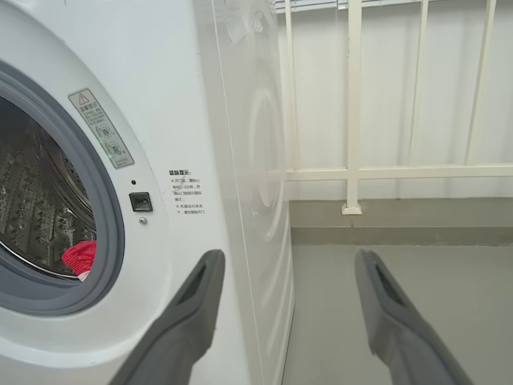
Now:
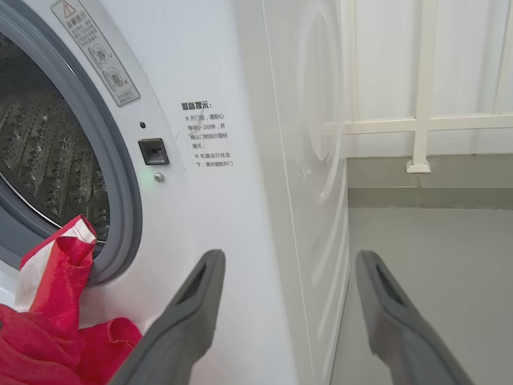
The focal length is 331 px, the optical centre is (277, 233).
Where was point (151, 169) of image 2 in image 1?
[136, 214]
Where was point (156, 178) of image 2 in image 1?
[140, 221]
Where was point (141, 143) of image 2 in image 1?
[131, 195]
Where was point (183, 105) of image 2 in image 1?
[170, 172]
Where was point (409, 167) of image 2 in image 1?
[344, 210]
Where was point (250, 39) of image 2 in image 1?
[218, 131]
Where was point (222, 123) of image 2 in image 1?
[198, 184]
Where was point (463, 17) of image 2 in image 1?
[382, 89]
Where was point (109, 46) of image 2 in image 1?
[113, 127]
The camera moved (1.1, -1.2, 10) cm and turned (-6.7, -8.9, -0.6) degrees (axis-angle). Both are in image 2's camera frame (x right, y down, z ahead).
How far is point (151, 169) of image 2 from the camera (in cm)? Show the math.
In image 1: (136, 214)
Lens distortion: small
Corrected for the turn = (136, 214) rotated by (6.7, 8.9, 0.6) degrees = (192, 175)
Disparity in x = 192 − 151 = 41 px
Pixels from centre = 192 − 277 = -85 px
Depth = (focal length × move right − pixels from centre × move ahead) / disparity = (331 × 1.1 − (-85) × 10) / 41 = (364.1 − (-850)) / 41 = 1214.1 / 41 = 29.6 cm
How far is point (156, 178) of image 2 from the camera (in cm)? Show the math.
In image 1: (140, 221)
Lens distortion: small
Corrected for the turn = (140, 221) rotated by (6.7, 8.9, 0.6) degrees = (196, 182)
Disparity in x = 196 − 156 = 40 px
Pixels from centre = 196 − 277 = -81 px
Depth = (focal length × move right − pixels from centre × move ahead) / disparity = (331 × 1.1 − (-81) × 10) / 40 = (364.1 − (-810)) / 40 = 1174.1 / 40 = 29.4 cm
